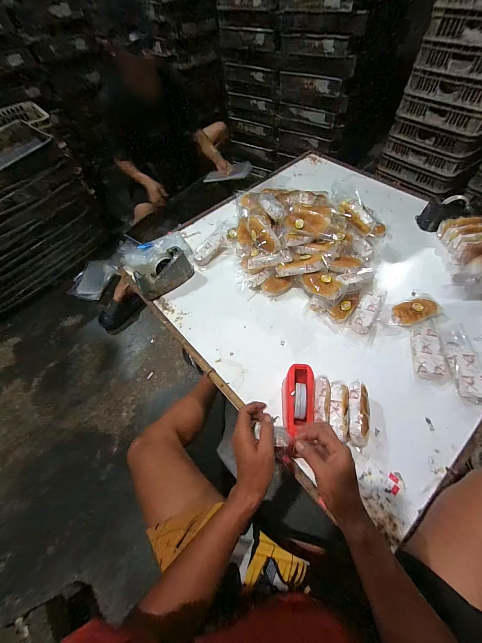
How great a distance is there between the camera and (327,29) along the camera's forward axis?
1183 millimetres

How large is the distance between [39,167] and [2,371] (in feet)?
3.302

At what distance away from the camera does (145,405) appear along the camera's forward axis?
107.2 centimetres

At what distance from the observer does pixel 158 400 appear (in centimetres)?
107.1

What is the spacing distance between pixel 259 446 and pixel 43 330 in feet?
5.066

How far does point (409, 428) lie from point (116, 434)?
104.2cm

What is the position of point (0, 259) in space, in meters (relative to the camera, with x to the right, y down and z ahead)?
(-1.172, -0.304, 1.226)

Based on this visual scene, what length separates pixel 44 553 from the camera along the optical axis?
2.711ft

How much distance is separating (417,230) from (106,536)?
5.435 feet

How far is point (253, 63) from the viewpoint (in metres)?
1.456

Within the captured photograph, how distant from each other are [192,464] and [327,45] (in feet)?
6.077

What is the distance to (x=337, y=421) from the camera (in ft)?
1.959

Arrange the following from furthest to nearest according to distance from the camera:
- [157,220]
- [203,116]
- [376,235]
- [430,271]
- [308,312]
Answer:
[203,116], [157,220], [376,235], [430,271], [308,312]

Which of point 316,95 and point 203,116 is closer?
point 316,95

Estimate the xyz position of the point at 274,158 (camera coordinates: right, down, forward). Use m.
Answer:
(0.238, -1.140, 1.762)

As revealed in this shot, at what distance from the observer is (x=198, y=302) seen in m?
0.916

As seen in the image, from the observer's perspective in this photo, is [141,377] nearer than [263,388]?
No

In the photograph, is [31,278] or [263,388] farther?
[31,278]

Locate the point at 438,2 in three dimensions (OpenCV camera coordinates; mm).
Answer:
(834, -1348, 1061)

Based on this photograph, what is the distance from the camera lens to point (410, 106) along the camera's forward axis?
1.309 meters

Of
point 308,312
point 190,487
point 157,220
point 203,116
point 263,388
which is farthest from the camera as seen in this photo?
point 203,116

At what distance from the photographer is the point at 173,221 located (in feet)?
4.605

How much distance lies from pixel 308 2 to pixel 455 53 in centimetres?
69.3
